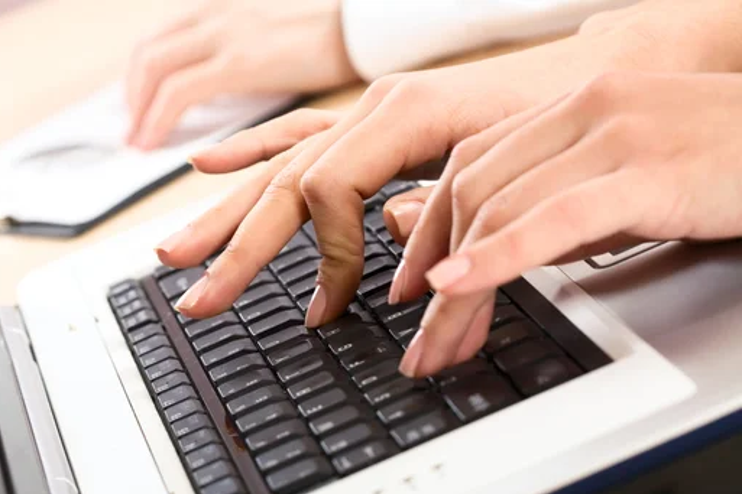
* **more distant: the sheet of paper or the keyboard key at pixel (x=479, y=396):** The sheet of paper.
* **nearer the camera, the spot at (x=725, y=139) or the spot at (x=421, y=28):** The spot at (x=725, y=139).
* **range to the black keyboard:** 423 mm.
* **camera depth of the spot at (x=493, y=393):** 392 mm.
* **camera range to the spot at (x=663, y=256):** 435 mm.
* **direct distance the spot at (x=493, y=393)–the black keyboard at pixel (x=326, y=376):** 55 mm.
